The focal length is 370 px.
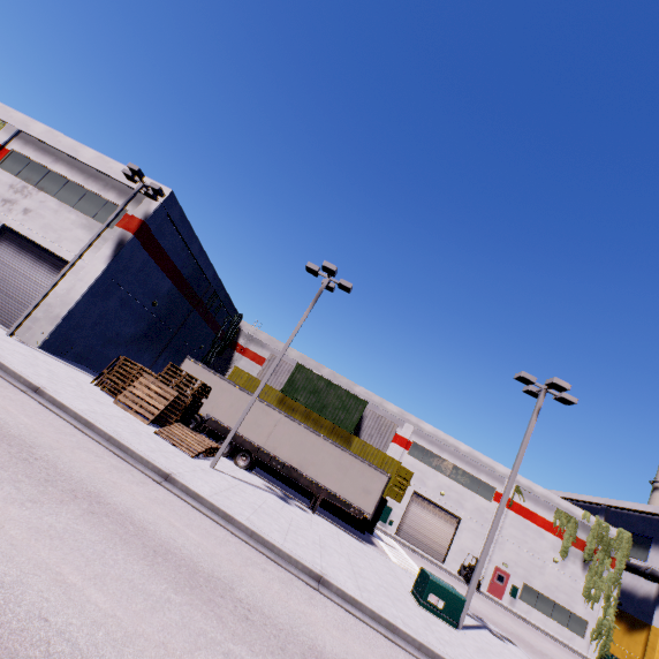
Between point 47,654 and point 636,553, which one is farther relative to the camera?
point 636,553

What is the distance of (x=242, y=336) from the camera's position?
41.3m

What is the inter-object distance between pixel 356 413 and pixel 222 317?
1723 cm

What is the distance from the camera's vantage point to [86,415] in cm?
1110

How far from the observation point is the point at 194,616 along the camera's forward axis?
5.34 m

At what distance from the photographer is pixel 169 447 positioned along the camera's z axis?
13.8 m

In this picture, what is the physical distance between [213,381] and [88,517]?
1845 centimetres

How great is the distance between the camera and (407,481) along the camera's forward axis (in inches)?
1082

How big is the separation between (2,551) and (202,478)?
27.0 ft

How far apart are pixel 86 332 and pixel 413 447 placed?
31.1m

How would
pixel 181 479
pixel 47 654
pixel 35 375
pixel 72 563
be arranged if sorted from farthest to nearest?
pixel 35 375 > pixel 181 479 > pixel 72 563 > pixel 47 654

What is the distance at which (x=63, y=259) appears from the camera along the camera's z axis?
19.5 meters

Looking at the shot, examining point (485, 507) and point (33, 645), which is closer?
point (33, 645)

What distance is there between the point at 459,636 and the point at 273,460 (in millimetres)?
11001

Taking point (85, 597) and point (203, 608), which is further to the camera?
point (203, 608)

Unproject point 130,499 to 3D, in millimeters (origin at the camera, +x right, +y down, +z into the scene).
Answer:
(-4341, 3710, 7921)

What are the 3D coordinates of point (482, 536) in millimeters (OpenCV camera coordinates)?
(14455, 19677, 36001)

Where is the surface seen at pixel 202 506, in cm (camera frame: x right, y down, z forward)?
(-353, 490, 1013)

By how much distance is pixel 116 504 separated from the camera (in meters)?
7.31

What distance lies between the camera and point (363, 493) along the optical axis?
22523 mm

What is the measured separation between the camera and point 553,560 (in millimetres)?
35543

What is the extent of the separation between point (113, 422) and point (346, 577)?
29.6 feet

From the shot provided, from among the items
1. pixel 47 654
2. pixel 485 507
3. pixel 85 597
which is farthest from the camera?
pixel 485 507
